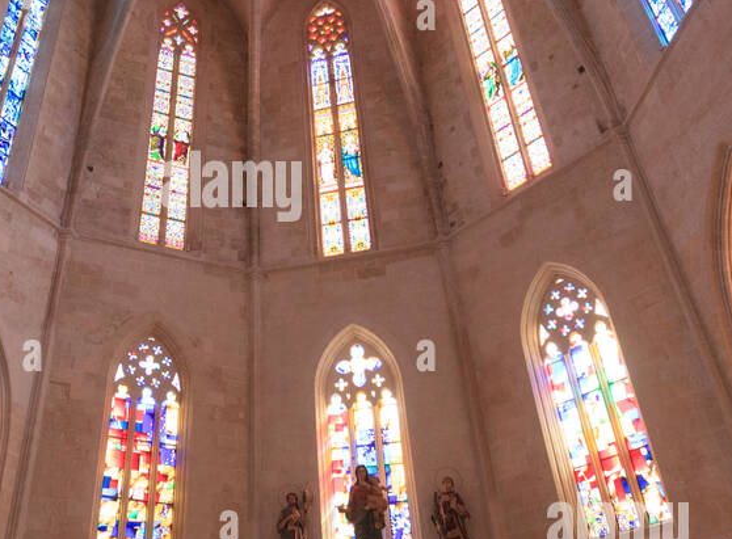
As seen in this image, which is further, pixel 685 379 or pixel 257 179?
pixel 257 179

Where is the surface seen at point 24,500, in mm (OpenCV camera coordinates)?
(-4644, 3141, 11108)

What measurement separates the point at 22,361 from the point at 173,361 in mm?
2502

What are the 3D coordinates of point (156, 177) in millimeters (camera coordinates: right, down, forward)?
(-3848, -1680, 15198)

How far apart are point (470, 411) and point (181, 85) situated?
27.7 feet

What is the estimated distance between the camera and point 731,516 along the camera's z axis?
1018 cm

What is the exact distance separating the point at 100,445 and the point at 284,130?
24.0ft

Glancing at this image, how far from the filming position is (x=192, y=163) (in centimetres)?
1574

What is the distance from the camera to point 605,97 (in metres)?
12.8

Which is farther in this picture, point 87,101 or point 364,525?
point 87,101

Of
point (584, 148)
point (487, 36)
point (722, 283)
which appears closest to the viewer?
point (722, 283)

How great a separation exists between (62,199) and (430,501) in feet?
24.7

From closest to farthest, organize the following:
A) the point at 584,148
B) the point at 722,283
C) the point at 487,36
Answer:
the point at 722,283, the point at 584,148, the point at 487,36

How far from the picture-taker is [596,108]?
13.0 metres

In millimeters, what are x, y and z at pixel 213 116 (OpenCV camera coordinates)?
(-3049, -3032, 16544)

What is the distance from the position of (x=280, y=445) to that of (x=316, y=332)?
201 centimetres

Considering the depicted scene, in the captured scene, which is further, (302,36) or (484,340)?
(302,36)

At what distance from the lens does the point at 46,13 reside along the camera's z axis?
14835mm

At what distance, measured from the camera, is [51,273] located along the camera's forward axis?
511 inches

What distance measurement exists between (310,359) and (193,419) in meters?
2.13

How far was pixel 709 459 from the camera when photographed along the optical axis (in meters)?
10.6

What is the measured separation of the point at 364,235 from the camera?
1520cm

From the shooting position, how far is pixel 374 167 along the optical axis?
15817mm
